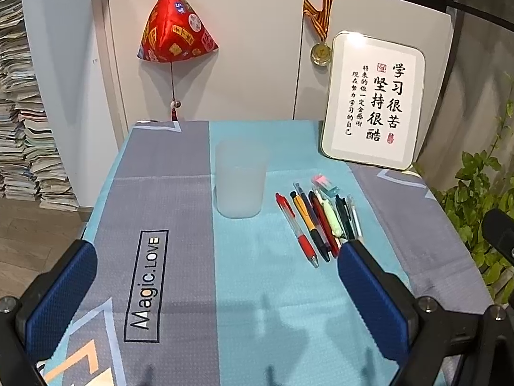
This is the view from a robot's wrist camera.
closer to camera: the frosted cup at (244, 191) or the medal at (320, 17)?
the frosted cup
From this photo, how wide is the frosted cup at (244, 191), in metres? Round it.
Looks like 0.06 metres.
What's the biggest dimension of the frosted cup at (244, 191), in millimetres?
Best guess, 109 millimetres.
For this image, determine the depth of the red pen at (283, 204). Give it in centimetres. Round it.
Somewhere near 42 centimetres.
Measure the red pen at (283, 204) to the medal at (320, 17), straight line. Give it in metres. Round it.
Around 0.53 metres, point to point.
